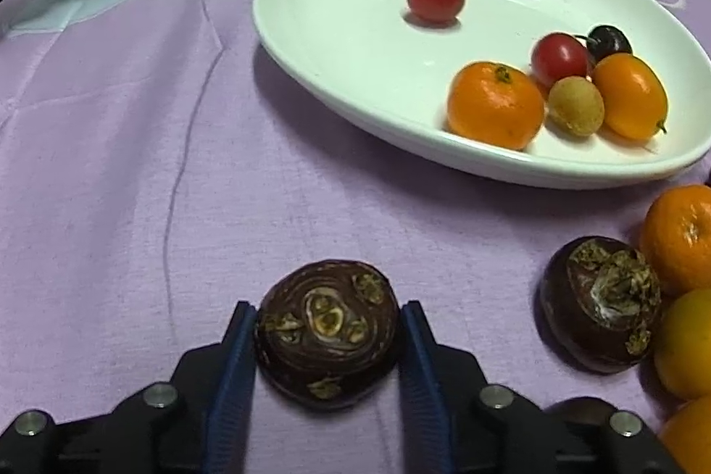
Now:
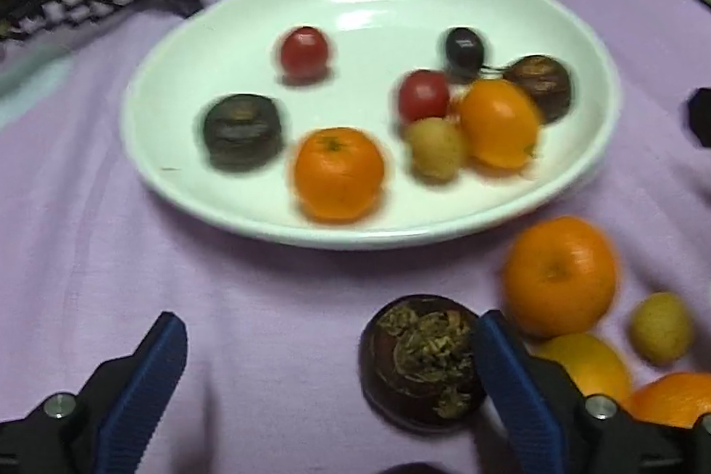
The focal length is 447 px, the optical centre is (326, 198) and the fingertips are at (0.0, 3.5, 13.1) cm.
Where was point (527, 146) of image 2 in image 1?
[659, 121]
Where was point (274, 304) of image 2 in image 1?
[421, 229]
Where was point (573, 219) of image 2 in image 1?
[707, 189]
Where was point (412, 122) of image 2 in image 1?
[552, 77]
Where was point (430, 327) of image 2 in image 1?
[626, 262]
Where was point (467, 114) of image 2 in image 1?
[604, 82]
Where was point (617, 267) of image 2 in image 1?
out of view
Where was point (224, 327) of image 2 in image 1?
[370, 247]
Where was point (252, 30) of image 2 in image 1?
out of view
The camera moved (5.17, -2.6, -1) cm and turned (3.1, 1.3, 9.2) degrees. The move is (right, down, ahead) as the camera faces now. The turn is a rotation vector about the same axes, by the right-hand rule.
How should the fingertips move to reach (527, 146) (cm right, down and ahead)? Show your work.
Same point in image 1: (659, 121)
Lens distortion: too large to triangulate
Estimated depth ≈ 16.7 cm
Right of the camera ≈ 8.1 cm
Down from the camera ≈ -2.1 cm
Offset = (right, down, depth) - fingertips = (8.1, -2.1, 16.7) - (0.0, 3.5, 13.1) = (8.1, -5.6, 3.6) cm
Is that point where the fingertips would close? no
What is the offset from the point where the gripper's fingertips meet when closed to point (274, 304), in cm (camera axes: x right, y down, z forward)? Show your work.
Same point in image 1: (421, 229)
Lens distortion: small
With the camera's turn undone = (421, 229) rotated by (-3.1, -1.3, -9.2) degrees = (417, 238)
Disparity in x = 417 - 274 = 143 px
Pixels from centre = 417 - 326 = 91 px
Depth = (focal length * move right - pixels from centre * move ahead) / disparity = (447 * 5.17 - 91 * (-1)) / 143 = (2310.99 - (-91)) / 143 = 2401.99 / 143 = 16.8 cm
Right of the camera = (x - centre x) * depth / focal length = (274 - 326) * 16.8 / 447 = -2.0 cm
Down from the camera = (y - centre y) * depth / focal length = (304 - 198) * 16.8 / 447 = 4.0 cm
Offset = (right, down, depth) - fingertips = (-2.0, 4.0, 16.8) - (0.0, 3.5, 13.1) = (-2.0, 0.5, 3.7) cm
Is that point where the fingertips would close? no
